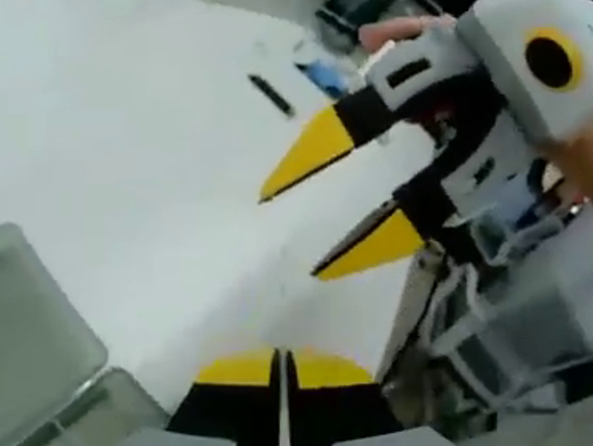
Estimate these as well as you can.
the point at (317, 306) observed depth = 35 cm.
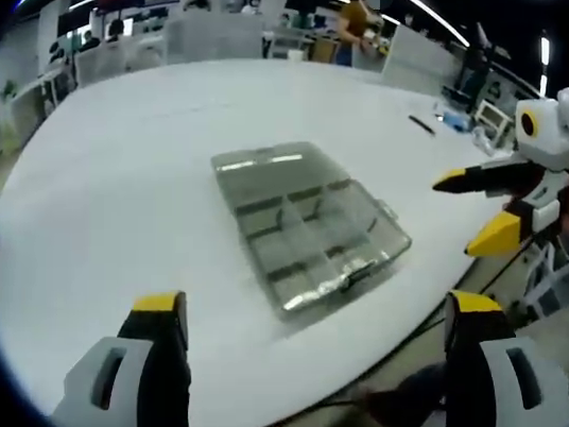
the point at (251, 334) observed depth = 19 cm.
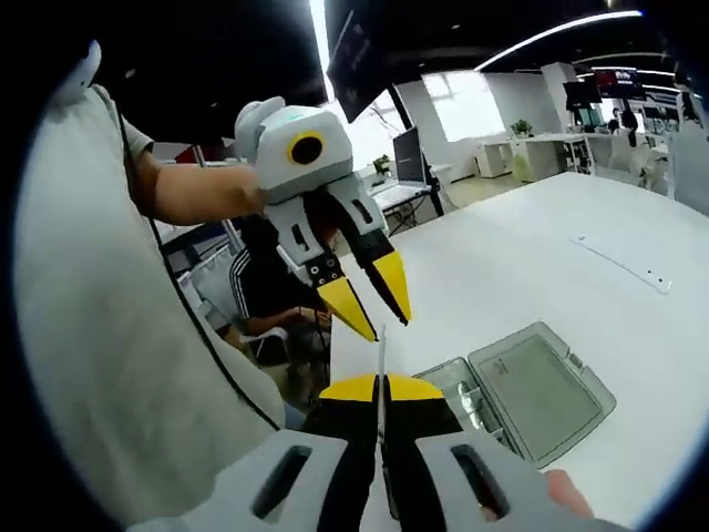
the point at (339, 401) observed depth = 8 cm.
